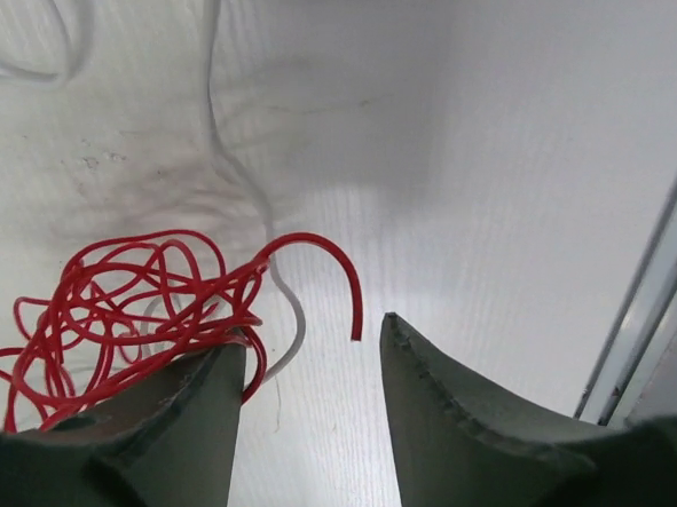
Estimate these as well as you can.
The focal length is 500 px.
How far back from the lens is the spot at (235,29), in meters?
0.132

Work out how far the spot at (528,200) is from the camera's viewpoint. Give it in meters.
0.162

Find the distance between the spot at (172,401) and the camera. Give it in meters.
0.081

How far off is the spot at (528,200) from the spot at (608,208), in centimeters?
2.6

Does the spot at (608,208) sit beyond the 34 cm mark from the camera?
No.

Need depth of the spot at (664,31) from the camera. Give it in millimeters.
131

